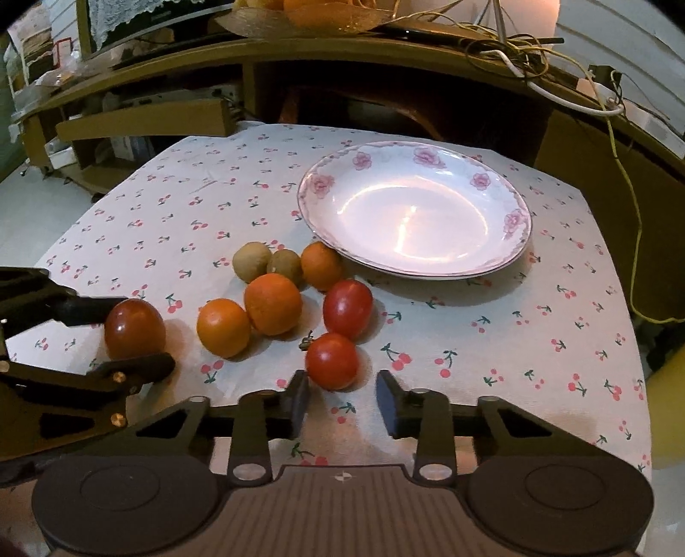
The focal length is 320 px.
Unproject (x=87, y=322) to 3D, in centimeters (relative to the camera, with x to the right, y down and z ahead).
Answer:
(-15.2, 1.2, 14.3)

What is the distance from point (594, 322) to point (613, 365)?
0.124 ft

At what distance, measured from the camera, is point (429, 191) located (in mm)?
272

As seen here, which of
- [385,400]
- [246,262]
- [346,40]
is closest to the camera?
[385,400]

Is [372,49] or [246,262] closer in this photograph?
[246,262]

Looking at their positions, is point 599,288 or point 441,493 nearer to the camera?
point 441,493

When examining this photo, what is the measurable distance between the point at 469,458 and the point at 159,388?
17.4 centimetres

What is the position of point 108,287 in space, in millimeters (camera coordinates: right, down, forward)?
(-194, -12, 210)

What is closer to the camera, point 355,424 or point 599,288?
point 355,424

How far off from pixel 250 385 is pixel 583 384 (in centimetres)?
20.7

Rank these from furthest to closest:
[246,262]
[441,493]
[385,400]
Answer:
1. [246,262]
2. [385,400]
3. [441,493]

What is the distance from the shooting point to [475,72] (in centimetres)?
26.5

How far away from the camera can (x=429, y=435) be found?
0.07 meters

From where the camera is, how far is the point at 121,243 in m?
0.24

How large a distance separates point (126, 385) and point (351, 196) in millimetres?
222

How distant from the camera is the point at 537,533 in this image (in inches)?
1.33

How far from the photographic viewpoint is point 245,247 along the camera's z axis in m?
0.21

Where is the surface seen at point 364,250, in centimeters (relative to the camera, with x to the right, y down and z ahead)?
(1.4, -3.7, 22.2)

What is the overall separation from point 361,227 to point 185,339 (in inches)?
5.98

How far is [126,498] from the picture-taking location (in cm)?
3.9

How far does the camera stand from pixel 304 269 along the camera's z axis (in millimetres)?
198

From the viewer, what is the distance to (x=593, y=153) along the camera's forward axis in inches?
10.68

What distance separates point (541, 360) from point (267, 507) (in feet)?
0.61
